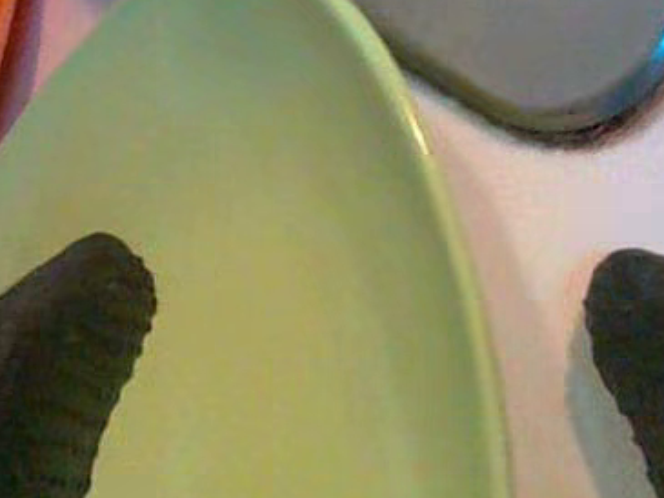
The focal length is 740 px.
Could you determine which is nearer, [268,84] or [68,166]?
[268,84]

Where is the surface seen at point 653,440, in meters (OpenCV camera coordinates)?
(0.038, 0.023, 0.092)

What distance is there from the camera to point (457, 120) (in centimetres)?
13.1

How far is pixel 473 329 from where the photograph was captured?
10.9 centimetres

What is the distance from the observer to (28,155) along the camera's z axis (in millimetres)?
211

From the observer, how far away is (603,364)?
100 millimetres

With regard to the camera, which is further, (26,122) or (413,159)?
(26,122)

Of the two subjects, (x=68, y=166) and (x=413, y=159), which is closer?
(x=413, y=159)

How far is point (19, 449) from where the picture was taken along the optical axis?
69 millimetres

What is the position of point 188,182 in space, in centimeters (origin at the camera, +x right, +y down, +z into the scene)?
(-3.4, -1.5, 17.1)

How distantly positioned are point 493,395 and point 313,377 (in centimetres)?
4.3

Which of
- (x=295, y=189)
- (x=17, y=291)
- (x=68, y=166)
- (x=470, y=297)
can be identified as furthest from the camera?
(x=68, y=166)

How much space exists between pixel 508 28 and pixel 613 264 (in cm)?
4.9

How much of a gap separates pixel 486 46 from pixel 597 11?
19 millimetres

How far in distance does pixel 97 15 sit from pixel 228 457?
142mm

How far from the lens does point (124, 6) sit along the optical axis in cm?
18.2

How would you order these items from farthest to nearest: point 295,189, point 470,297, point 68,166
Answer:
point 68,166 → point 295,189 → point 470,297

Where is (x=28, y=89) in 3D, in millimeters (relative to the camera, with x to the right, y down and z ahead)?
(-103, -54, 243)

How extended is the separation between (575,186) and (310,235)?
49 millimetres

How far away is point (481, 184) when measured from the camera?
0.418 feet

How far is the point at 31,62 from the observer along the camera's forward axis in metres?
0.24

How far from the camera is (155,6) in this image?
0.566 feet

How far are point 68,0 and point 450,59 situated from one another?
15.5cm
